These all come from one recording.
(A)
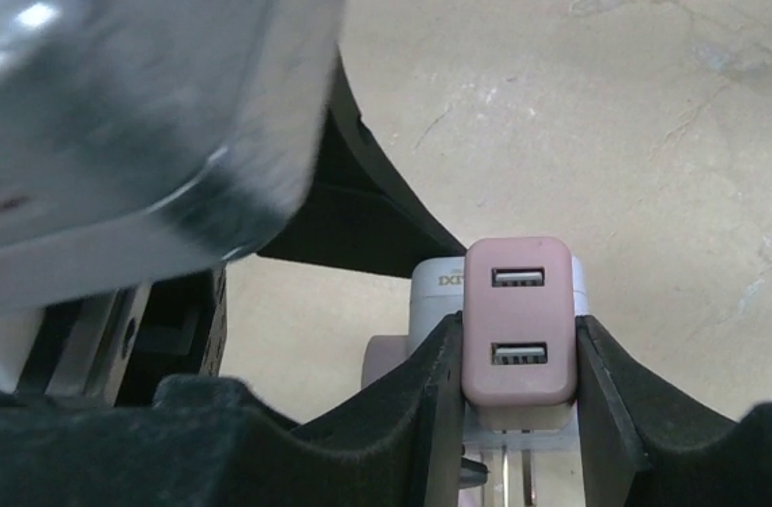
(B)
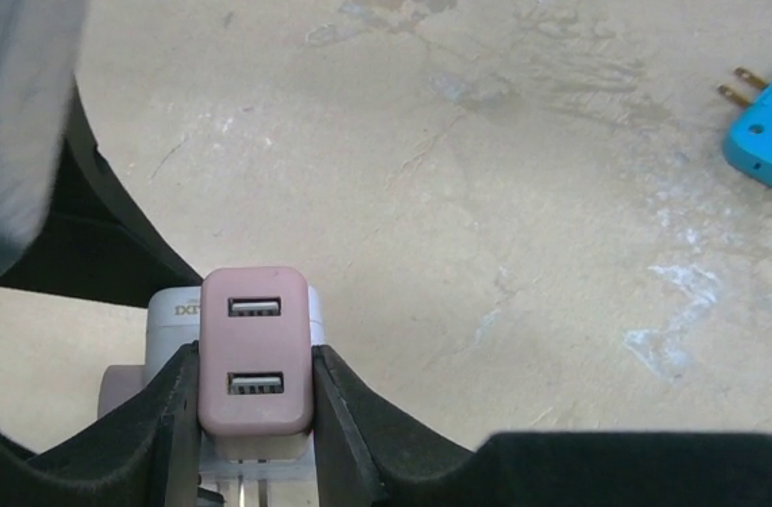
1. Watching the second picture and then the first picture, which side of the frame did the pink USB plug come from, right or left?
left
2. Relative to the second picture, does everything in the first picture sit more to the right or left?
right
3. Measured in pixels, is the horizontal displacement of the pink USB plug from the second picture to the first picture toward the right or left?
right
